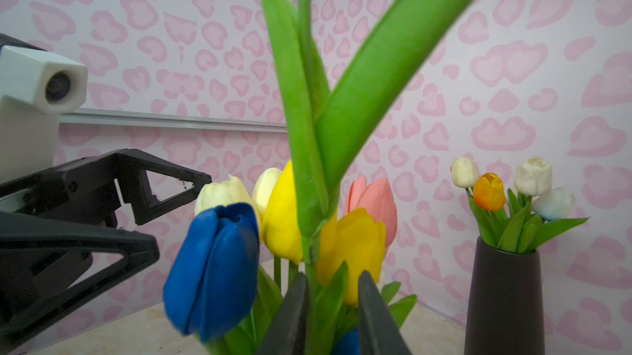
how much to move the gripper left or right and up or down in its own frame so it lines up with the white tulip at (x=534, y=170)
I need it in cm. Go 24.2 centimetres right and 5.3 centimetres down.
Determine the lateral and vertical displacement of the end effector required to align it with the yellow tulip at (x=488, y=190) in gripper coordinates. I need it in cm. Go 19.1 centimetres right and 7.5 centimetres down.
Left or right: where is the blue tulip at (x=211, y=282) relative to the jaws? I'm going with left.
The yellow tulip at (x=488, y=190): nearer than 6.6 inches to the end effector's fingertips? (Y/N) N.
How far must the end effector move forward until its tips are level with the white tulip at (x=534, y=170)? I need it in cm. 17.1 centimetres along the approach axis.
